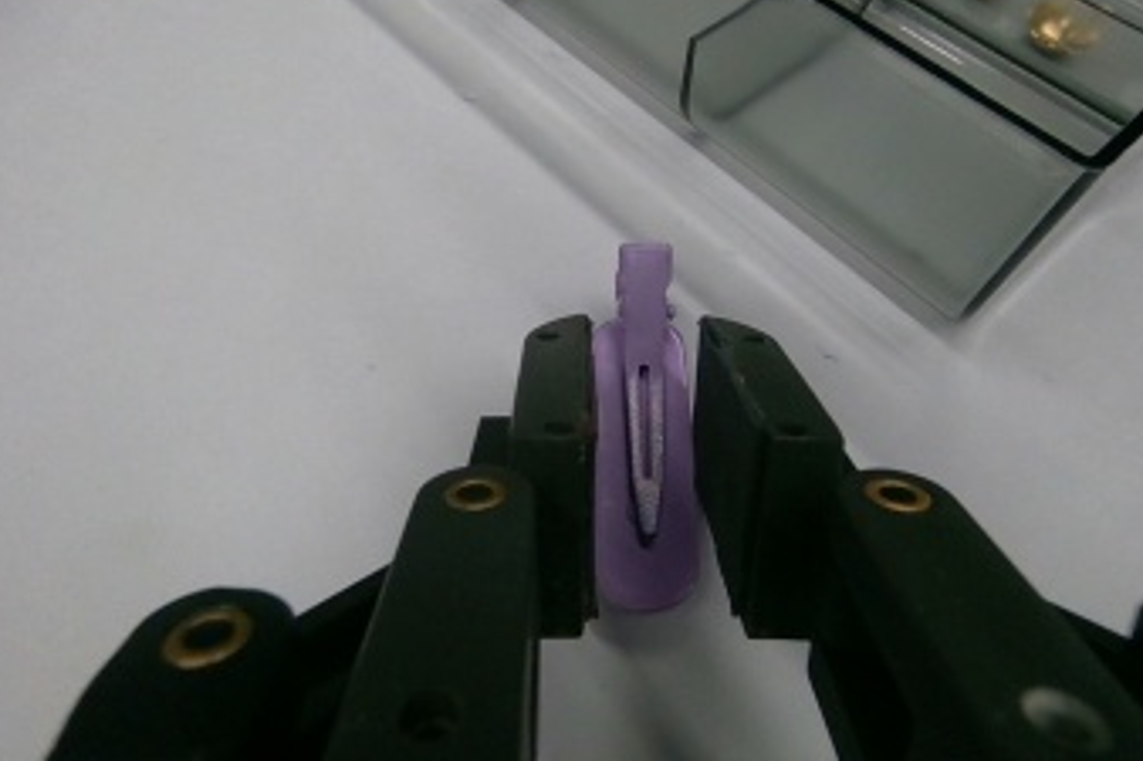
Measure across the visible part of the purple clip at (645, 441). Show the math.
True span ≈ 5.1 cm
Edge pixels: (642, 244), (648, 610)
Span in pixels = sqrt((648 - 642)^2 + (610 - 244)^2) = 366 px
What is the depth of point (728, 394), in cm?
8.3
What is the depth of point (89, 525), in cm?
10.8
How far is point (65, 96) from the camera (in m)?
0.153
